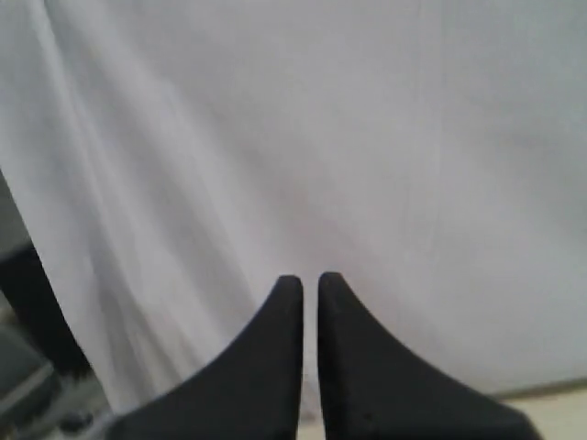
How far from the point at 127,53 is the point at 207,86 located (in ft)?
0.421

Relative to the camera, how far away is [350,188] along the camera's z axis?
22.71 inches

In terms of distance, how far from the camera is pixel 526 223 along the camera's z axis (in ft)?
1.723

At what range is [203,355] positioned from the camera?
740mm

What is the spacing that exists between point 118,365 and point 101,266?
194mm

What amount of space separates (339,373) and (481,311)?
0.555 metres

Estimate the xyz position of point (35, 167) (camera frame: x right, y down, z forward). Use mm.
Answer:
(-413, -55, 733)

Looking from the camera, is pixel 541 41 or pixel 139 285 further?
pixel 139 285

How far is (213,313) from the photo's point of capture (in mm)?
719

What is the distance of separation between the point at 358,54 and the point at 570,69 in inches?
8.78

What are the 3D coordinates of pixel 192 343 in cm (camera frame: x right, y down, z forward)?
(-16.3, 23.1, 73.8)

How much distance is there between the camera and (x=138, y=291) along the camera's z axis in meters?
0.739

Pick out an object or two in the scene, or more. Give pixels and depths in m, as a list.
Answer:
- white cloth (367,137): 0.552 m

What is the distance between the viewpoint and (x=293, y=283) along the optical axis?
0.360 feet

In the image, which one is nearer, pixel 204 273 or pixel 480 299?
pixel 480 299

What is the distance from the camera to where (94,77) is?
2.167 feet

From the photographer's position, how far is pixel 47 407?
1230mm

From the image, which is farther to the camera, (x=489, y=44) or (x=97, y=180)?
(x=97, y=180)
